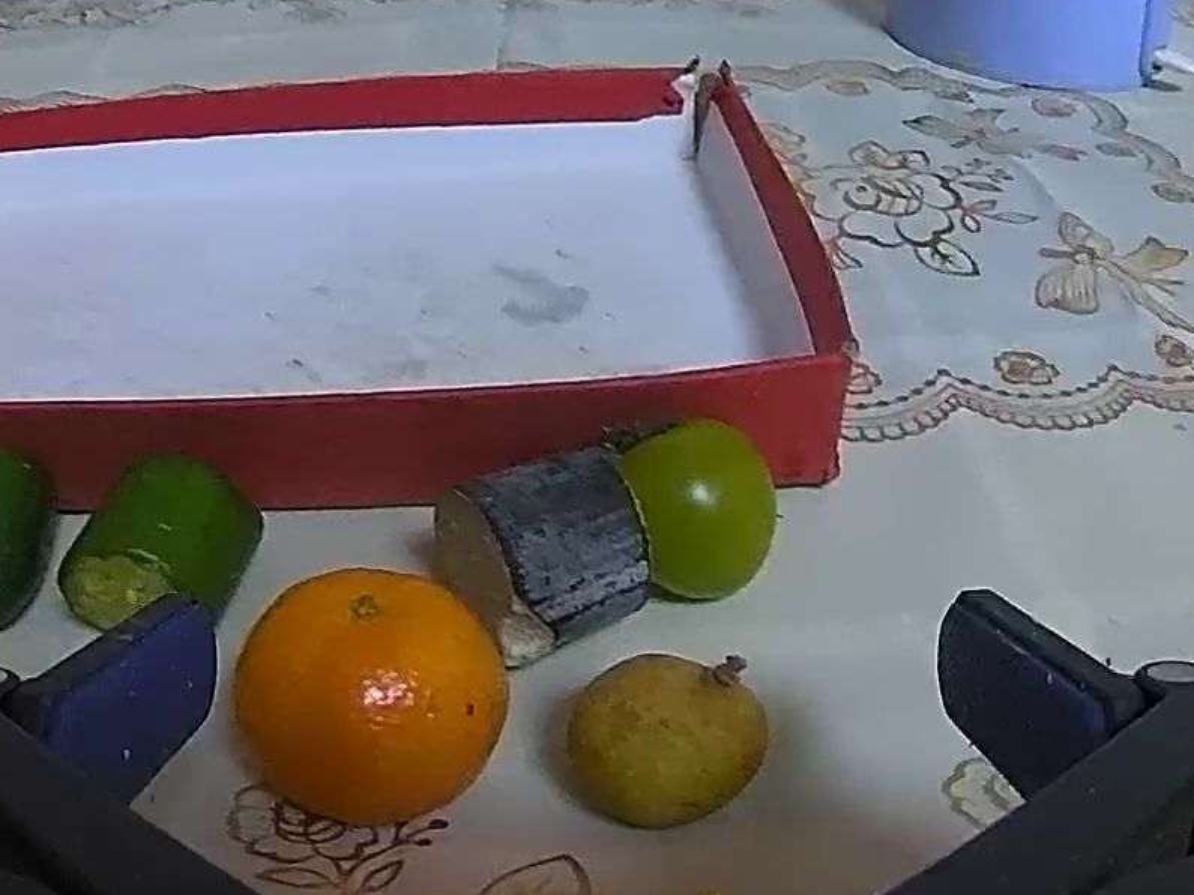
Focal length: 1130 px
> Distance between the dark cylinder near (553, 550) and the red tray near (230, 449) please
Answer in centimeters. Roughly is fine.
8
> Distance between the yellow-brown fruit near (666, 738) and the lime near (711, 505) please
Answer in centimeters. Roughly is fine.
6
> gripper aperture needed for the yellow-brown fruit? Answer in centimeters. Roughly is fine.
3
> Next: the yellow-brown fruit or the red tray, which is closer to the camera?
yellow-brown fruit
